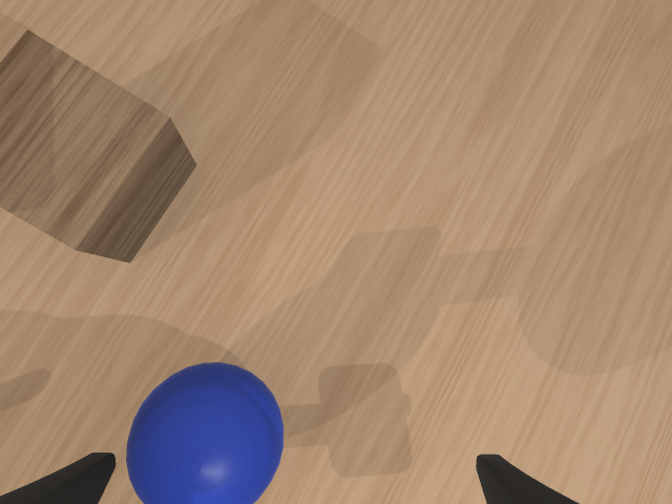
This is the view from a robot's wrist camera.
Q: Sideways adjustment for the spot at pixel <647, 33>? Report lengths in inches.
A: It's 5.9 in to the right.
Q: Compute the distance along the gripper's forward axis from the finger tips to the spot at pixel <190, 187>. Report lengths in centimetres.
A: 4.7 cm along the approach axis.
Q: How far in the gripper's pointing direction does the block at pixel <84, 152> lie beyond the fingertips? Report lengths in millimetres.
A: I'd say 5 mm.
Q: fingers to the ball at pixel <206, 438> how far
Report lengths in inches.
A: 1.2 in from the fingertips.
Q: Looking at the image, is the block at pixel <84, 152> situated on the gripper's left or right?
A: It's left for the block at pixel <84, 152>.
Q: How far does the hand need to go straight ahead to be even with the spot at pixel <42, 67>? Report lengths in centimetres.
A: Estimated 1.0 cm.
